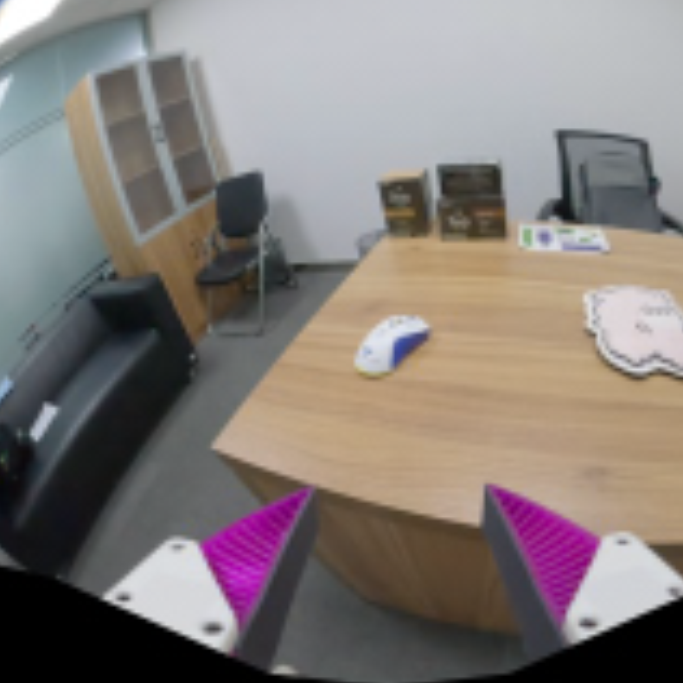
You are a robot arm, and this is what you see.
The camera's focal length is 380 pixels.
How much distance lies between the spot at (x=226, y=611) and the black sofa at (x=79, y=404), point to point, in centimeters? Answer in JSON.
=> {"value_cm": 192.8}
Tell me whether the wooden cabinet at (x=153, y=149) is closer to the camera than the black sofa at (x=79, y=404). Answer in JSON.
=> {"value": false}
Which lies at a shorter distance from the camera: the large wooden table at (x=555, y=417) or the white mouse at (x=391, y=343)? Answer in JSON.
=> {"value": "large wooden table"}
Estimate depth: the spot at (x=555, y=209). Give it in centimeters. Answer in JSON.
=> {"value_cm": 133.1}
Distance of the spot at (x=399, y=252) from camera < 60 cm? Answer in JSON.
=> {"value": false}
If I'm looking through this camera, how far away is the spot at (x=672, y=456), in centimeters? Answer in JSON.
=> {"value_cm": 27.5}
